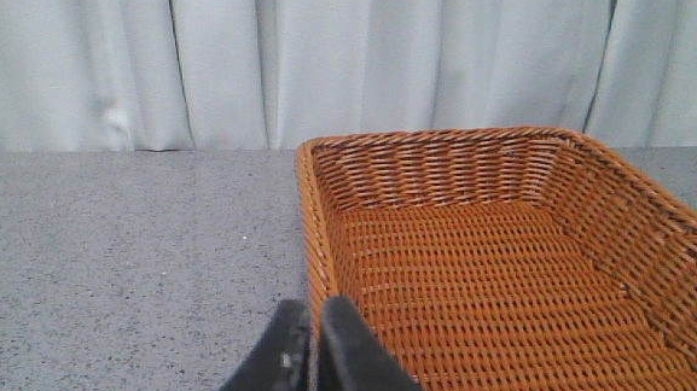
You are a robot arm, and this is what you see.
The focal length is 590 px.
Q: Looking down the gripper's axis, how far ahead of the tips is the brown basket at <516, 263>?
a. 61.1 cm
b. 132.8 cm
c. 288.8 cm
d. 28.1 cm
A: d.
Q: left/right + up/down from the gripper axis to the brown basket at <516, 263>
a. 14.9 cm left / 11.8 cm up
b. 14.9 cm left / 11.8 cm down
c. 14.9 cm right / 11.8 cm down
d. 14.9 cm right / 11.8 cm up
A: c.
